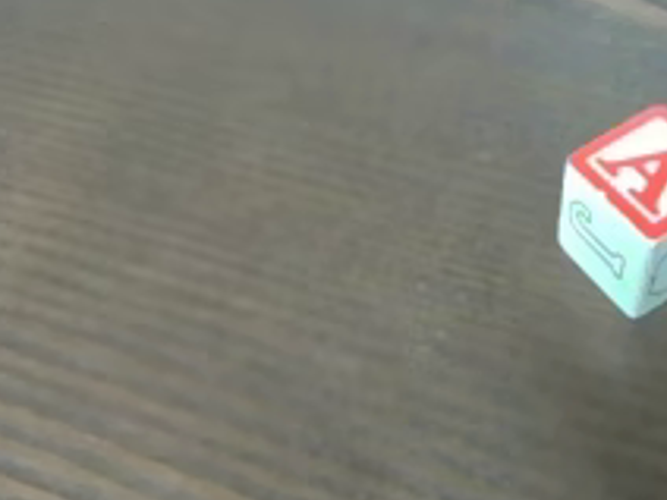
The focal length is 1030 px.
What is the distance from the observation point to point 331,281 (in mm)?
246

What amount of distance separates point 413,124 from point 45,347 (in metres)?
0.106

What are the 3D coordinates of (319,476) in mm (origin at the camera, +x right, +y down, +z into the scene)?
(-2, 48, 217)

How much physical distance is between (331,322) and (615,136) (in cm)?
7.7

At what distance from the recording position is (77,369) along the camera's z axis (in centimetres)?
24.0

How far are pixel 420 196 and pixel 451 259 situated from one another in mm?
21

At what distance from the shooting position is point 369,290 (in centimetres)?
24.3

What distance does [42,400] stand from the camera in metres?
0.236

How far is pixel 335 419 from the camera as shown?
22.4 centimetres

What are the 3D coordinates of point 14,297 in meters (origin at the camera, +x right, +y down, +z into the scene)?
(-0.072, 0.011, 0.254)

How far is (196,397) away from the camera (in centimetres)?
23.2

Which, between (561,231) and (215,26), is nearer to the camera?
(561,231)

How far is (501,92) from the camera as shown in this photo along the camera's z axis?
0.277 m

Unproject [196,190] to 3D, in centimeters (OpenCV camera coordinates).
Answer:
(-3.3, -1.5, 26.8)

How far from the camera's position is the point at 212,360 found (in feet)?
0.776

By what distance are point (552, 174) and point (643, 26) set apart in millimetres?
64

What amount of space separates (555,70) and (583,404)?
105 millimetres

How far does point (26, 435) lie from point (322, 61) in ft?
0.415

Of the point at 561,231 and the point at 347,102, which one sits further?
the point at 347,102

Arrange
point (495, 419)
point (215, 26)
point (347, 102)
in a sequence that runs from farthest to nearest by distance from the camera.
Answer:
point (215, 26) → point (347, 102) → point (495, 419)

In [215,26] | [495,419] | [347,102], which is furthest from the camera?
[215,26]

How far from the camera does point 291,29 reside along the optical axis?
0.987ft
